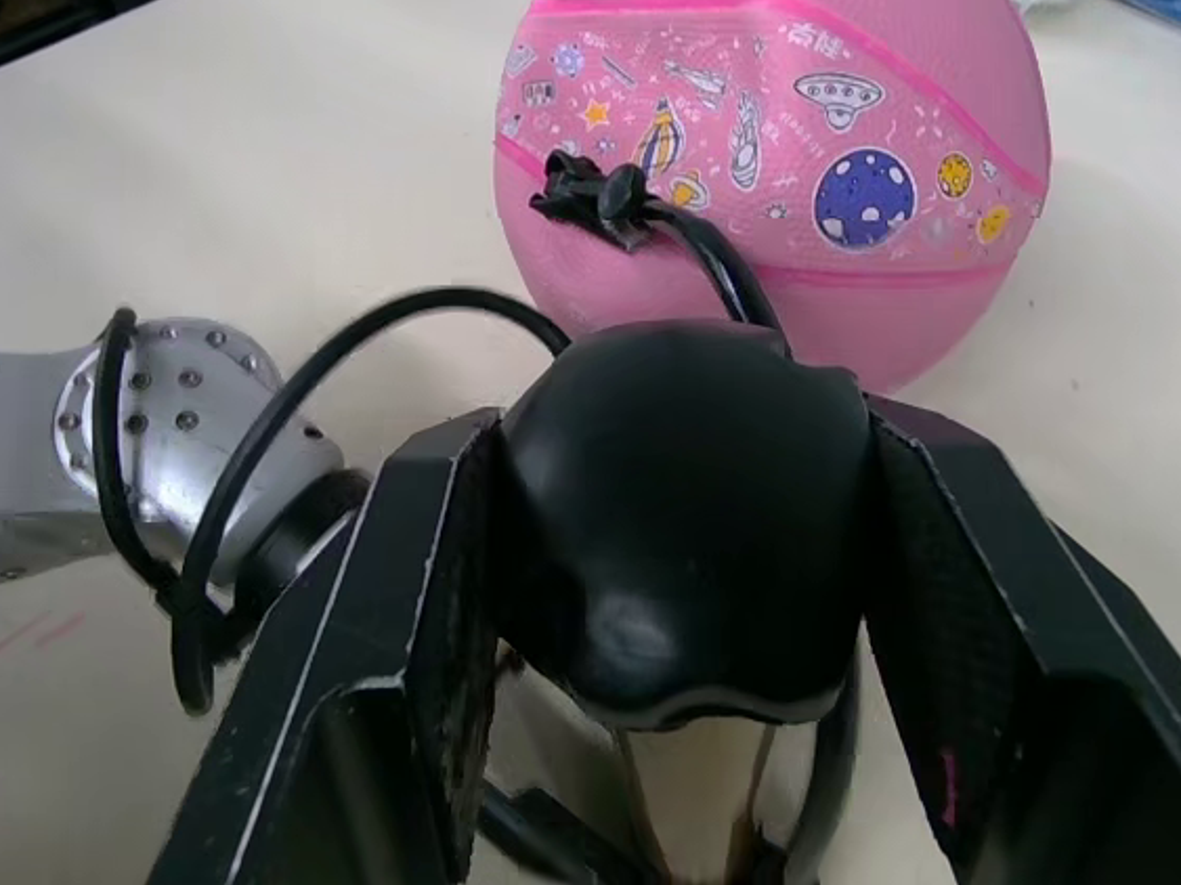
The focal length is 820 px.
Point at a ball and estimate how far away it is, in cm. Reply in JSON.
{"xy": [817, 76], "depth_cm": 20.5}
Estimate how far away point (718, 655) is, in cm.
7.0
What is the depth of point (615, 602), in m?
0.072
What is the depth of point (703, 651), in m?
0.070
